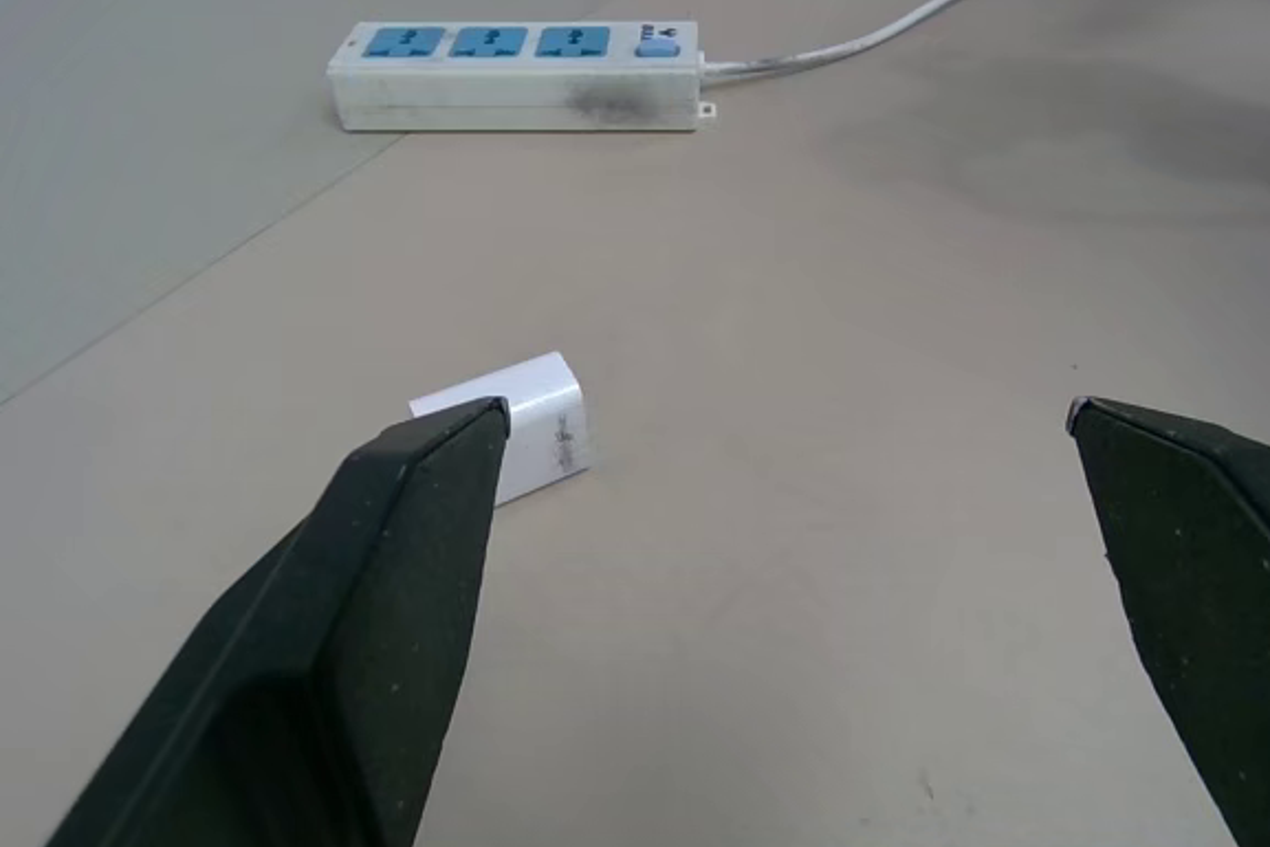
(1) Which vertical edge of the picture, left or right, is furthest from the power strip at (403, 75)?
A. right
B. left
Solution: A
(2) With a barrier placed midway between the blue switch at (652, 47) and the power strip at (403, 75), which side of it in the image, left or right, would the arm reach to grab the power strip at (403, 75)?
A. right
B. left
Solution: B
